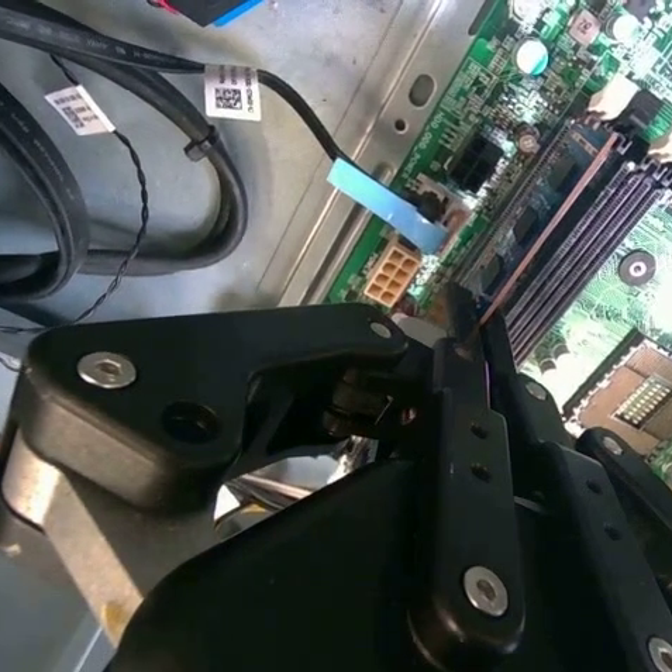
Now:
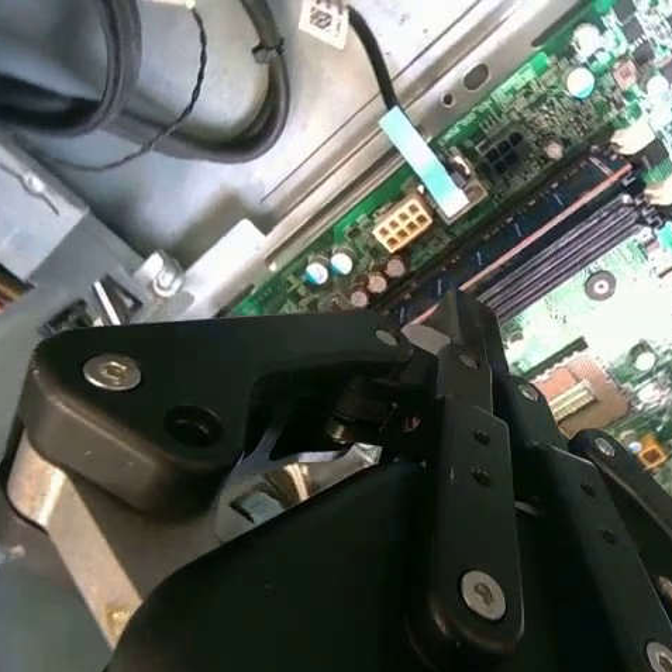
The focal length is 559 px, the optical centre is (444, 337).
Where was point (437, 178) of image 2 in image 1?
[405, 218]
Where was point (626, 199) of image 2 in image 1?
[632, 166]
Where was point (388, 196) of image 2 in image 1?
[370, 248]
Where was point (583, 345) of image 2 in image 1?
[639, 337]
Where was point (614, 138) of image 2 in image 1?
[592, 106]
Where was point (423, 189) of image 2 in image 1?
[398, 233]
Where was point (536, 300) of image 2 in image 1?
[568, 306]
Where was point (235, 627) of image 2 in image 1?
on the gripper
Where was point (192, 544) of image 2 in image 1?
on the gripper
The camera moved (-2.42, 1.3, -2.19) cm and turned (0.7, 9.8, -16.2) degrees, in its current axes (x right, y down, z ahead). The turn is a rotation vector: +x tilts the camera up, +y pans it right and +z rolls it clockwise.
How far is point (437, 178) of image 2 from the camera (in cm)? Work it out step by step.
Same point in image 1: (405, 218)
Lens distortion: small
With the camera's turn undone = (405, 218) rotated by (-0.7, -9.8, 16.2) degrees = (343, 203)
Parallax in x = 343 - 437 = -94 px
Pixels from centre = 343 - 444 = -101 px
Depth = (focal length * move right - pixels from centre * move ahead) / parallax = (559 * (-2.42) - (-101) * (-2.19)) / (-94) = (-1352.78 - 221.19) / (-94) = -1573.97 / (-94) = 16.7 cm
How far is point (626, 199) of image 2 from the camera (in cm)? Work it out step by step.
Same point in image 1: (632, 166)
Lens distortion: small
With the camera's turn undone = (632, 166) rotated by (-0.7, -9.8, 16.2) degrees = (568, 224)
Parallax in x = 568 - 626 = -58 px
Pixels from centre = 568 - 444 = 124 px
Depth = (focal length * move right - pixels from centre * move ahead) / parallax = (559 * (-2.42) - 124 * (-2.19)) / (-58) = (-1352.78 - (-271.56)) / (-58) = -1081.22 / (-58) = 18.6 cm
